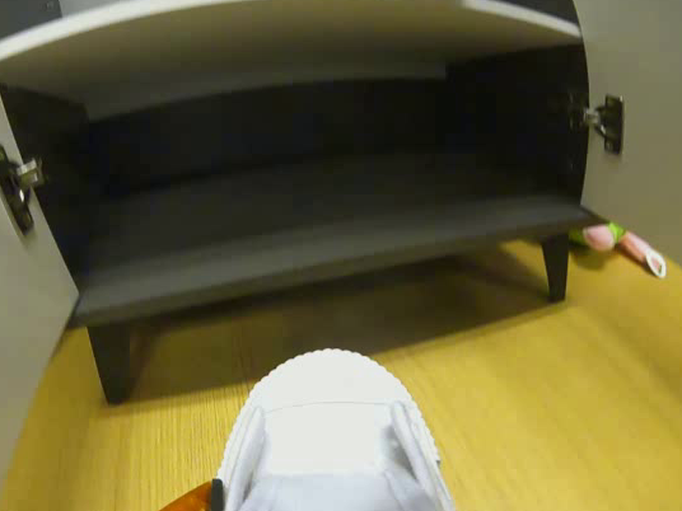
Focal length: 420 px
point (5,148) camera distance: 6.2 inches
point (213,387) distance to camera: 11.5 inches
camera range to point (96,120): 14.4 inches
3D distance between point (397,136) and point (213,387): 15.5 inches
depth to point (592,300): 14.4 inches
more remote of point (248,231) and point (397,136): point (397,136)
point (248,231)–point (96,120) distance: 10.3 inches
